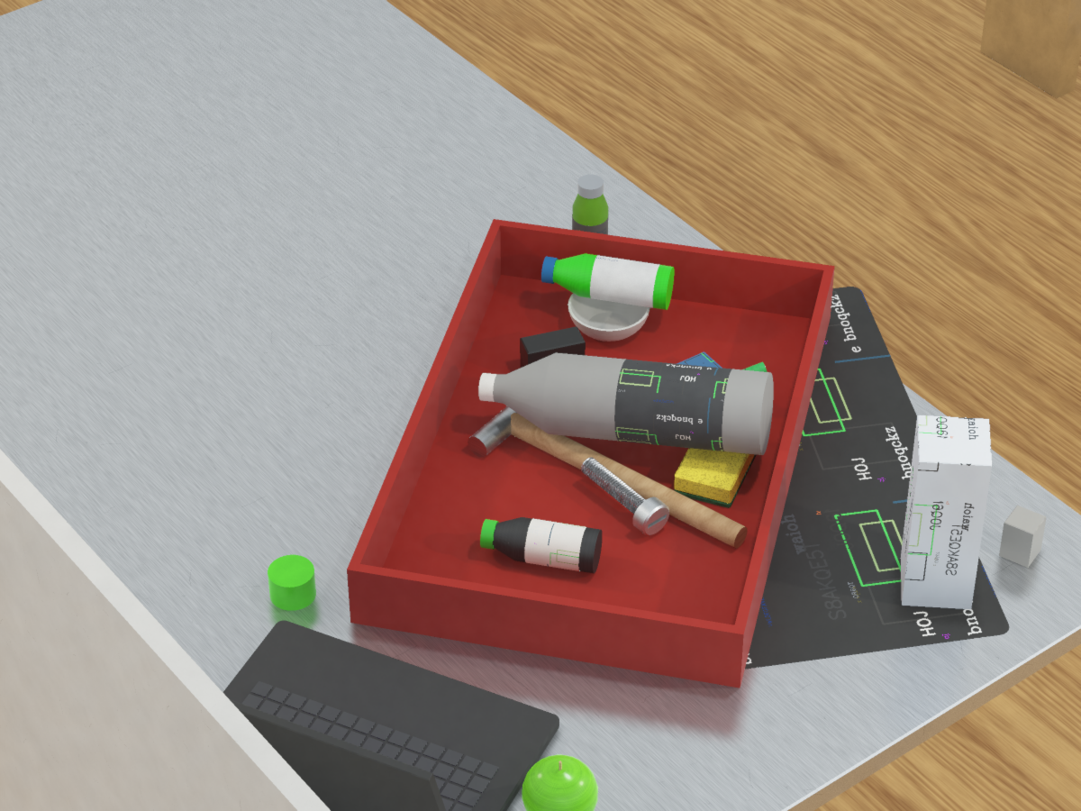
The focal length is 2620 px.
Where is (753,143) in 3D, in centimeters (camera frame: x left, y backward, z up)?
(-39.9, -490.8, 49.0)

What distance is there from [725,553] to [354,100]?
95.0 cm

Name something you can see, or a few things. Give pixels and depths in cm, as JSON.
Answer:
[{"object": "laptop", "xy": [386, 720], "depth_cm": 253.9}, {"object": "hammer", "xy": [630, 477], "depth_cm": 278.0}]

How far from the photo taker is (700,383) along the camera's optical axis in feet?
9.024

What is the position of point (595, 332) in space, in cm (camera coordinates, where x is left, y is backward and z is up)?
(-6.3, -295.8, 8.3)

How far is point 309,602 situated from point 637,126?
242.8cm

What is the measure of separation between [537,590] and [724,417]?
0.269 m

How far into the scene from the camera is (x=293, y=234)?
3.154 meters

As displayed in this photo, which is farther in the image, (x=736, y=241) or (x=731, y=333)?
(x=736, y=241)

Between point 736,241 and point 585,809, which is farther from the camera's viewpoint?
point 736,241

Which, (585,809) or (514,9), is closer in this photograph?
(585,809)

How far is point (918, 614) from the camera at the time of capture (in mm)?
2662

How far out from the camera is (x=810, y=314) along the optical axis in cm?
301.9

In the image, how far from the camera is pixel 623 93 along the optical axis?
5.038 metres

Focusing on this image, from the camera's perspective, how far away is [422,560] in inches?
107.08

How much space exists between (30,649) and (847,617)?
0.816 meters

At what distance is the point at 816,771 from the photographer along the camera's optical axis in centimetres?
250.3

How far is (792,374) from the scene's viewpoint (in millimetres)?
2946
